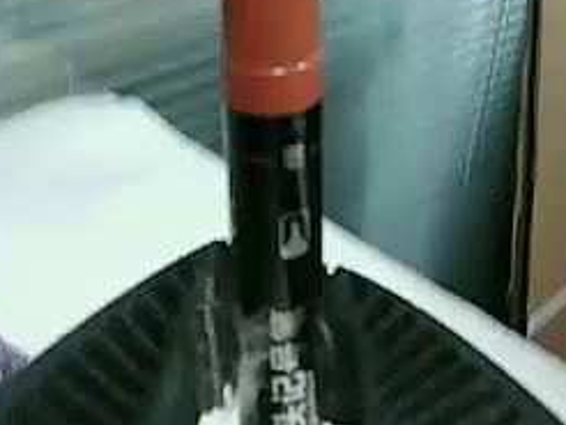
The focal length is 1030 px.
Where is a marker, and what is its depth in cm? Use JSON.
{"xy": [265, 230], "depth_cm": 12.5}
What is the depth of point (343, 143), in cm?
108.7
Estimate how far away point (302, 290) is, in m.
0.129
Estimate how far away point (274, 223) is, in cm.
12.5
